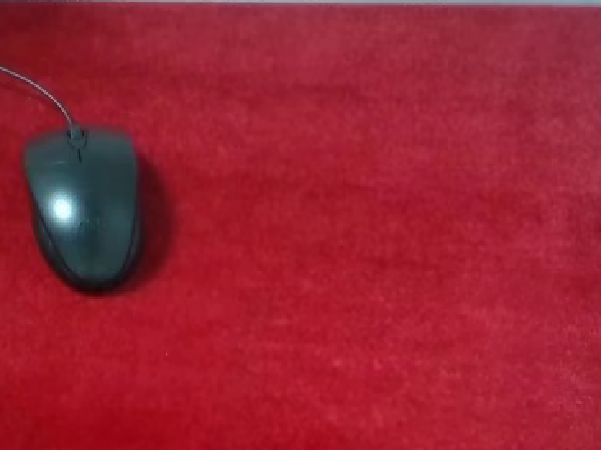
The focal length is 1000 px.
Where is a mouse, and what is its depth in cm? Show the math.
Position in the image: (82, 169)
Opposite edges: (32, 218), (136, 201)
Span in the image = sqrt((136 - 32)^2 + (218 - 201)^2) = 105 px
Physical span: about 5.0 cm
Depth = focal length * physical span / span in the image = 1000 * 5.0 / 105 = 47.6 cm
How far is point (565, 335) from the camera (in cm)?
47.5
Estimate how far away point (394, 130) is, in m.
0.575
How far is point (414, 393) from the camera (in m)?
0.450
